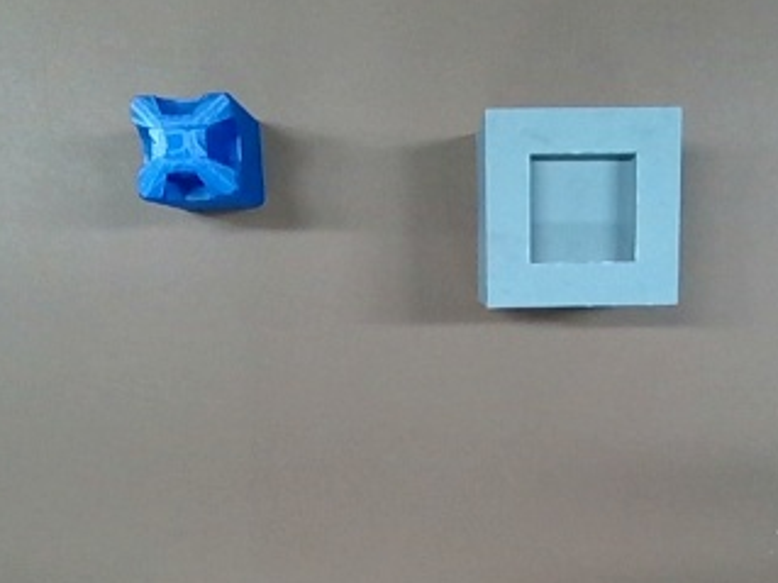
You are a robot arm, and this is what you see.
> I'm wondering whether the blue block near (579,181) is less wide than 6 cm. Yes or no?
no
